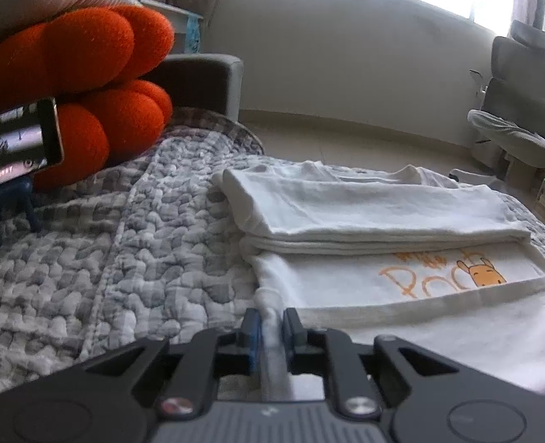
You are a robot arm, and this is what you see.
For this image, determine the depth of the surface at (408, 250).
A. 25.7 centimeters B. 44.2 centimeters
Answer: A. 25.7 centimeters
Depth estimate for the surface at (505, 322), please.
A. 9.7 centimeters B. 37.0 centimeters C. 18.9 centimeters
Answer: C. 18.9 centimeters
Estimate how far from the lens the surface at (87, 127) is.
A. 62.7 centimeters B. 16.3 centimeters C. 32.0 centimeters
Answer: C. 32.0 centimeters
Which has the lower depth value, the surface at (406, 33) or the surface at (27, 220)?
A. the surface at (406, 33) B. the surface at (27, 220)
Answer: B. the surface at (27, 220)
